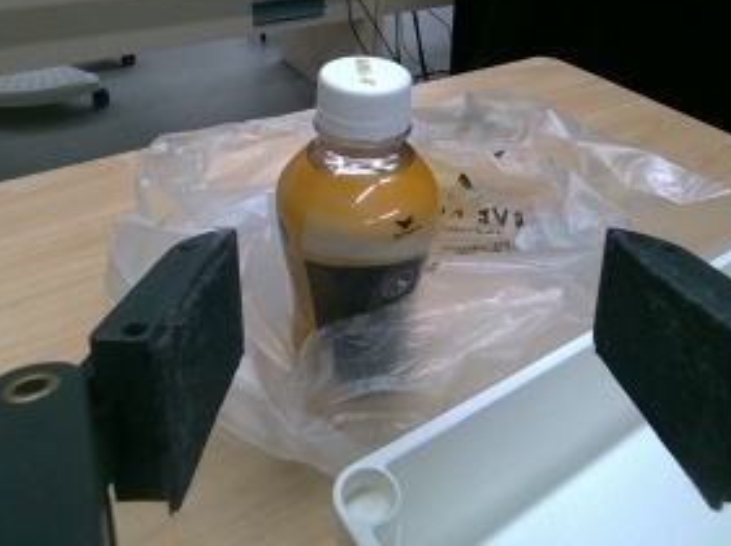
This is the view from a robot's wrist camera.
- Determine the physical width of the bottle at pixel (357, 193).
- ~5.3 centimeters
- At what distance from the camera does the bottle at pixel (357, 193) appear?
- ~18.0 centimeters
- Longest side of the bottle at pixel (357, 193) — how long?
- ~8.4 centimeters
